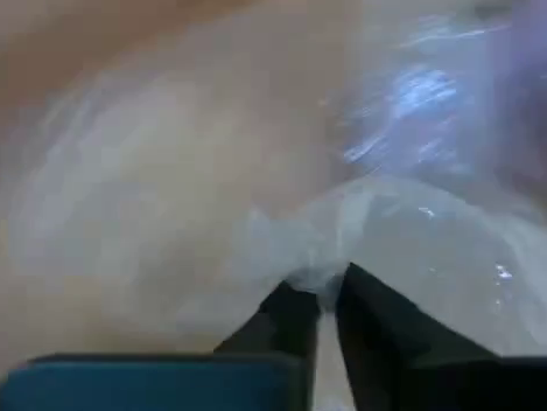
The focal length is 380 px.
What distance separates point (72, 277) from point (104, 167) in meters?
0.034

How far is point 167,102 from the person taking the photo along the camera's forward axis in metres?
0.139

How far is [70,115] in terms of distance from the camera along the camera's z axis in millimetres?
117

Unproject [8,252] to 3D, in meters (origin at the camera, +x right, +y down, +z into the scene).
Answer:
(-0.068, 0.012, 0.099)

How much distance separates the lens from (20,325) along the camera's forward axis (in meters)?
0.097

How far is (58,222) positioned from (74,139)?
2.6 cm

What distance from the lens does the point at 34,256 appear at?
0.336 ft

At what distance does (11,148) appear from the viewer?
10.5cm

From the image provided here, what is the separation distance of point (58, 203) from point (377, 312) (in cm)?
9.2

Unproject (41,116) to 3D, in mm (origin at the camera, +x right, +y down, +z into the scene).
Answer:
(-67, -26, 112)

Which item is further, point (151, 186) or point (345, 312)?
point (151, 186)

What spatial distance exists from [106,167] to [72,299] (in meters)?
0.041

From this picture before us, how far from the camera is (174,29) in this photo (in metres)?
0.148

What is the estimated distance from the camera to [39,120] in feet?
0.366

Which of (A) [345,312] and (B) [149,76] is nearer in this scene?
(A) [345,312]

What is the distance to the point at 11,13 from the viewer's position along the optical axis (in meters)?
0.113

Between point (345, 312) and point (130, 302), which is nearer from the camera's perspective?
point (345, 312)

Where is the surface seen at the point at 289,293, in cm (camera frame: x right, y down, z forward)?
(0.4, 1.9, 8.1)

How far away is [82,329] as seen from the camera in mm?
104

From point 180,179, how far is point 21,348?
66 millimetres

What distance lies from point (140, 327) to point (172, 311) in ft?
0.034
